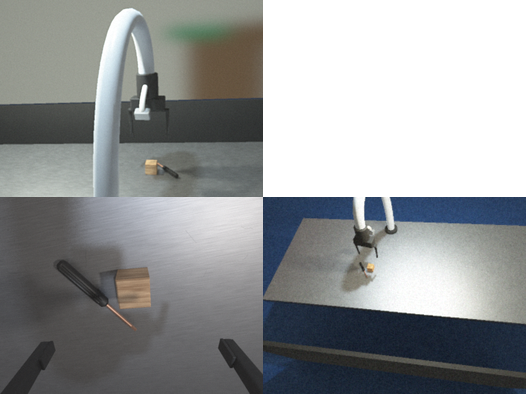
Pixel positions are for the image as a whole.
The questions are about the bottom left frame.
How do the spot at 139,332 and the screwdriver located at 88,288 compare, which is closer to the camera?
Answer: The screwdriver located at 88,288.
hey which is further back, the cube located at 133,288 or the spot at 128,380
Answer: The spot at 128,380.
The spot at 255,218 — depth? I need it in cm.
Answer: About 18.9 cm.
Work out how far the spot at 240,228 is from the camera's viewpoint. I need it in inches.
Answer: About 7.6 in.
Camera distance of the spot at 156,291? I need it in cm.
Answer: About 23.0 cm.
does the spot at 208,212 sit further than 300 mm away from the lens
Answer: No.
